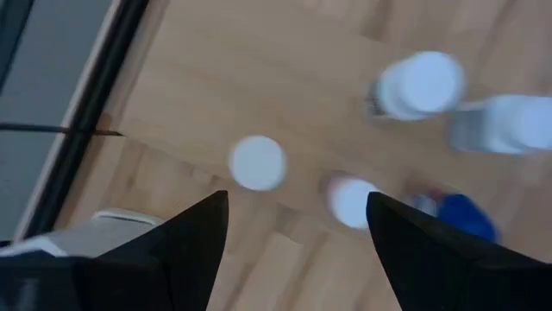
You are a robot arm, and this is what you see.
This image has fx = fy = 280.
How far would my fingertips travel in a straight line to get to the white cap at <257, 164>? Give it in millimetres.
120 mm, roughly.
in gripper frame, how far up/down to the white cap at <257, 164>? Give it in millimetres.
Move the gripper 27 mm down.
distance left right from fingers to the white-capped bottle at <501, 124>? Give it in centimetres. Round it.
Looks like 17 cm right.
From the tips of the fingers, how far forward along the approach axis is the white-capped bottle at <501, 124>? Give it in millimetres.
Close to 121 mm.
